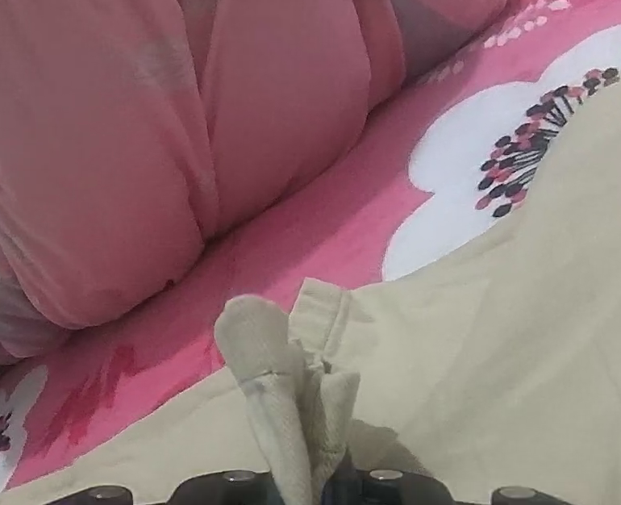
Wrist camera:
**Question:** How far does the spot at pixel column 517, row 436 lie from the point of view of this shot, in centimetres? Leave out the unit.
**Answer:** 15.3

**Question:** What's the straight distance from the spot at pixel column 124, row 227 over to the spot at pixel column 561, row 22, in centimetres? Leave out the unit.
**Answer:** 35.6

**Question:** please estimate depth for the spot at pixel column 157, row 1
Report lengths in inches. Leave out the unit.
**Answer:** 13.2

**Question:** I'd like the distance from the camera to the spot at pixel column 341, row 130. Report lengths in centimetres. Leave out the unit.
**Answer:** 45.8

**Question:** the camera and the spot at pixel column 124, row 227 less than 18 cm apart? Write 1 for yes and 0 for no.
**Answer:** 0

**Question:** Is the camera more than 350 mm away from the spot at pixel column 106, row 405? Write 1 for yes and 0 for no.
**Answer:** 1

